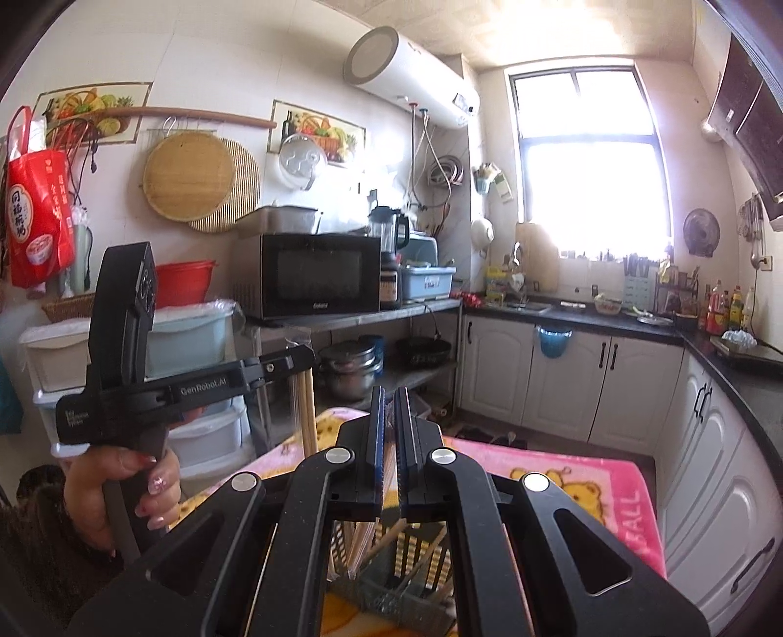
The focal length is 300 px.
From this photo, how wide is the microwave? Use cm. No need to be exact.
25 cm

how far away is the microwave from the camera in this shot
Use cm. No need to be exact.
86 cm

